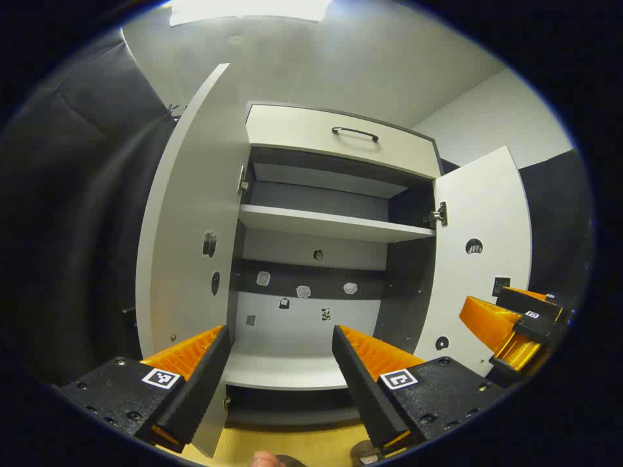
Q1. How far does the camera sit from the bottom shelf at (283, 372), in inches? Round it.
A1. roughly 17 in

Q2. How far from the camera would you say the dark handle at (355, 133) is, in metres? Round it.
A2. roughly 0.46 m

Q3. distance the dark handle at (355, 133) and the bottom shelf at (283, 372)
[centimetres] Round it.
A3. roughly 73 cm

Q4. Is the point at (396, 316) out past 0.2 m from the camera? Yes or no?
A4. yes

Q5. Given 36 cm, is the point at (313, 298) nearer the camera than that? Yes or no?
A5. no

